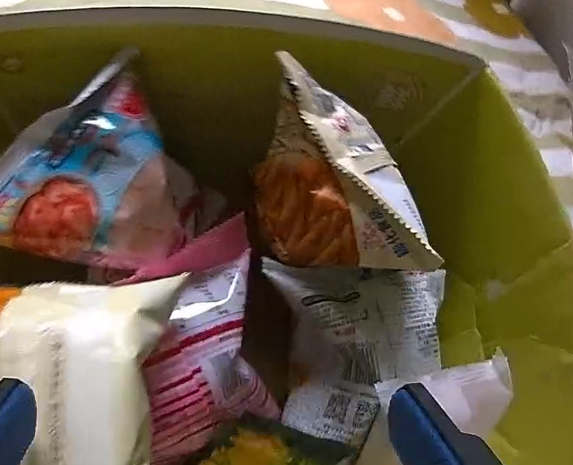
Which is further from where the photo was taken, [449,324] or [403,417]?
[449,324]

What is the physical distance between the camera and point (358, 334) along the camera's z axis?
8.04 inches

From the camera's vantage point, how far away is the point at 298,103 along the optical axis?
20.2 centimetres

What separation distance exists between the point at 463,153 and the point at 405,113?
4.5cm

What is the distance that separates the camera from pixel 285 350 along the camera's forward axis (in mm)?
236

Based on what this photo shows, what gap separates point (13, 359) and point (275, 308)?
14.4 cm

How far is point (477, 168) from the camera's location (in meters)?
0.262

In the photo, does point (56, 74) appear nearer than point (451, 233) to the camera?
Yes

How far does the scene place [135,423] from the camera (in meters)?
0.122

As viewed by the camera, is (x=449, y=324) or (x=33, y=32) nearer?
(x=33, y=32)

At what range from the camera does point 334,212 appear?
0.192m

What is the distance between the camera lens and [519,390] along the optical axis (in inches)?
8.85

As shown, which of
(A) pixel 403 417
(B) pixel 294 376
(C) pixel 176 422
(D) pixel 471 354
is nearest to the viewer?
(A) pixel 403 417

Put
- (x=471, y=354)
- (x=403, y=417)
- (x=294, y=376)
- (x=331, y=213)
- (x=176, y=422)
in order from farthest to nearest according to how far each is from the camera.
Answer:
1. (x=471, y=354)
2. (x=294, y=376)
3. (x=331, y=213)
4. (x=176, y=422)
5. (x=403, y=417)

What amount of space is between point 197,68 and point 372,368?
0.171 metres

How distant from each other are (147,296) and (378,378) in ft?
0.354

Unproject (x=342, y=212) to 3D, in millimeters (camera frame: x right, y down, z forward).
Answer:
(23, -9, 191)

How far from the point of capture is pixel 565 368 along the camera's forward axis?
199 mm

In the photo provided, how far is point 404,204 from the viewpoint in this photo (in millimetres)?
193

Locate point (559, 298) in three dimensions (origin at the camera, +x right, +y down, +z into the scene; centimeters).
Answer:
(14.6, 3.1, 20.9)

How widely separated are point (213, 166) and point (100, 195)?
0.119 metres

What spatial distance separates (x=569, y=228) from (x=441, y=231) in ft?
0.307

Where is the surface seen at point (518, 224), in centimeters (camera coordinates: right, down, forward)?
(13.2, -0.6, 23.7)
